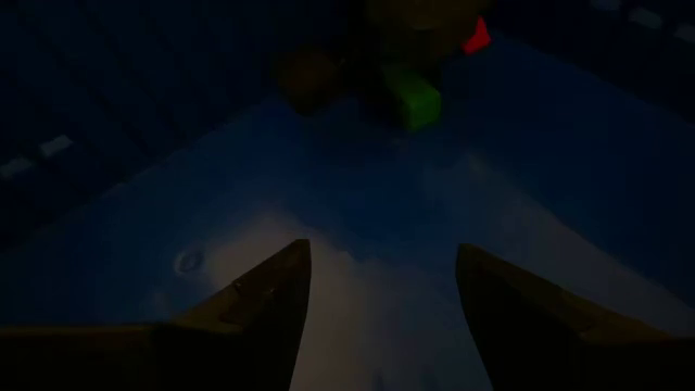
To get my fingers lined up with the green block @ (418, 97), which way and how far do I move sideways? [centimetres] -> right 4.8
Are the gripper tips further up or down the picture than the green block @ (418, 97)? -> down
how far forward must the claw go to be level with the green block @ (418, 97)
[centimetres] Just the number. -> 20.9
